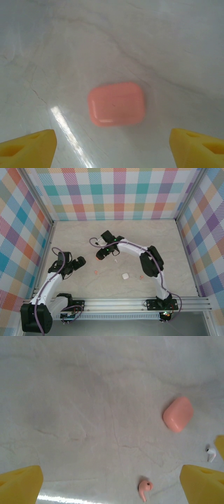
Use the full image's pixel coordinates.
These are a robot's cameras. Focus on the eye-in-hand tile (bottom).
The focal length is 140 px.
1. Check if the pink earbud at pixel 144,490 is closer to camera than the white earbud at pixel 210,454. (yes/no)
Yes.
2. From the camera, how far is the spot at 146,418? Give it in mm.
214
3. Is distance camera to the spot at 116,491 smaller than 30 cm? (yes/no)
Yes.
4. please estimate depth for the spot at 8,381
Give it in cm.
13.7
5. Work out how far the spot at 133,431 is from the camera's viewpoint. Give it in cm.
20.3
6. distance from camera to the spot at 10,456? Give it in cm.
13.7
